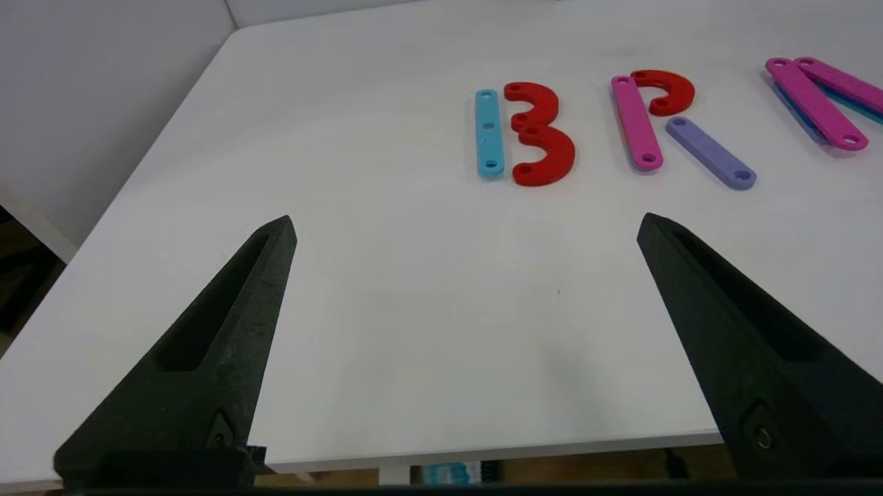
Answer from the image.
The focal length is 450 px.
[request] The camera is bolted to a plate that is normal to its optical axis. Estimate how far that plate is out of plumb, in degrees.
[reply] 48
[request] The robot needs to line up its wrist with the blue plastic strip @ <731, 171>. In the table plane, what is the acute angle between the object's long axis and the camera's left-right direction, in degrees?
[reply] 74
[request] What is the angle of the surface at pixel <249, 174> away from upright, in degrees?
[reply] 90
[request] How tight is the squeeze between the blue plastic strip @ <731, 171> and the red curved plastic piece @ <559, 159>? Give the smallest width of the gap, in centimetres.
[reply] 7
